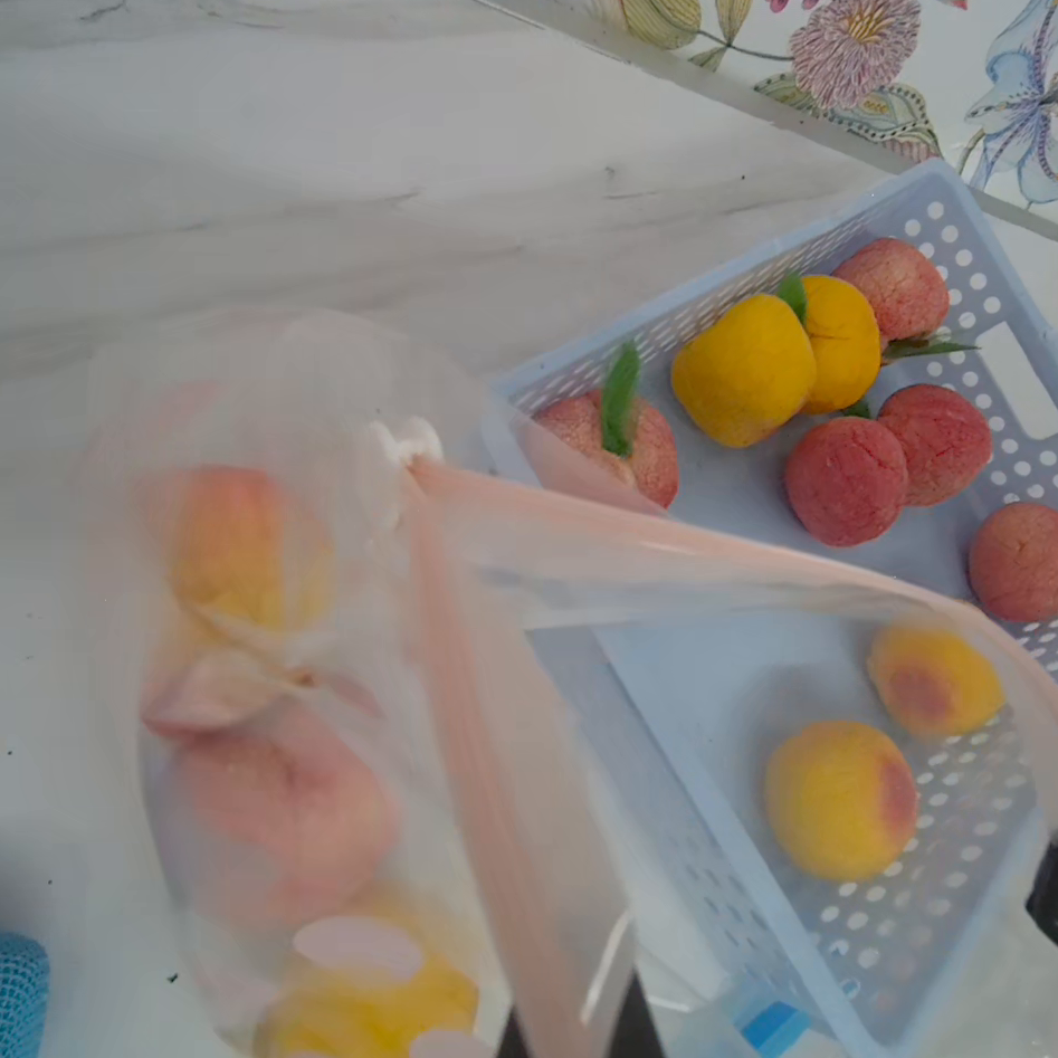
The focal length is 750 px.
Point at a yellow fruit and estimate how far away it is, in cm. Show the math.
Position in the image: (740, 373)
Endpoints: (710, 327), (787, 419)
Size in the image = √((787 − 710)² + (419 − 327)²) = 120 px
Actual size ≈ 5.1 cm
Depth = focal length × actual size / size in the image = 750 × 5.1 / 120 = 31.9 cm
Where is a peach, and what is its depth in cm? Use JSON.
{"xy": [934, 680], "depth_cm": 35.7}
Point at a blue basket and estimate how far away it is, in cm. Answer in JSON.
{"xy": [859, 951], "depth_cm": 28.8}
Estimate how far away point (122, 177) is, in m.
0.287
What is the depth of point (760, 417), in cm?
34.0
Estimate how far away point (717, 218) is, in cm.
43.4
